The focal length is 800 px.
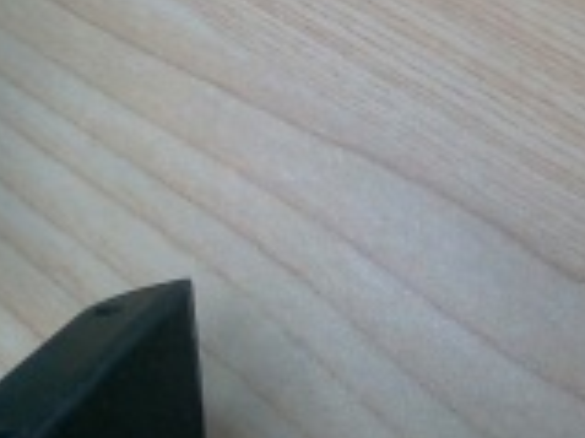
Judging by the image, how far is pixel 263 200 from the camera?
12.1cm

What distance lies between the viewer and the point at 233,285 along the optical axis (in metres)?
0.114

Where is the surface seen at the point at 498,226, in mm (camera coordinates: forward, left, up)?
(112, -30, -1)

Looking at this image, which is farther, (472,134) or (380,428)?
(472,134)

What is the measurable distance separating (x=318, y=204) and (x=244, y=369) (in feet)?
0.090

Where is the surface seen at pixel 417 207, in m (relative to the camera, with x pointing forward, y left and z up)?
(0.116, -0.018, 0.002)

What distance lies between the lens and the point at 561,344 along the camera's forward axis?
0.101 meters

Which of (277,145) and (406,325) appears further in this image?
(277,145)

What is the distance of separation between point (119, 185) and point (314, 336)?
4.0 cm

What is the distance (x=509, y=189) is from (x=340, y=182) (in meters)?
0.025

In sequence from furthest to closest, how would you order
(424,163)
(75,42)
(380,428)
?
(75,42)
(424,163)
(380,428)

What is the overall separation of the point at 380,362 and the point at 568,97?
53mm

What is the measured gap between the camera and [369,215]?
0.117 metres

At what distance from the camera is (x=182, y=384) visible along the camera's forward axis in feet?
0.272

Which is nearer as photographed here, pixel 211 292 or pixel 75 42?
pixel 211 292

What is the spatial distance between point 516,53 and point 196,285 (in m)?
0.063

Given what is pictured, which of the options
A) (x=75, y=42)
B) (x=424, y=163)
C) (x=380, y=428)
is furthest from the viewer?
(x=75, y=42)

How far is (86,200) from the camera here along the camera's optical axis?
12.6 cm

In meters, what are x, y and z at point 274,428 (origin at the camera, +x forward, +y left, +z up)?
(0.101, 0.002, -0.027)

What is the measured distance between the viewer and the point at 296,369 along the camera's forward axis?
10.5cm

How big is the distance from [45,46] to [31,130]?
0.71 inches

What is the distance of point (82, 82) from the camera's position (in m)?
0.140

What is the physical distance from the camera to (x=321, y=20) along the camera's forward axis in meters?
0.140
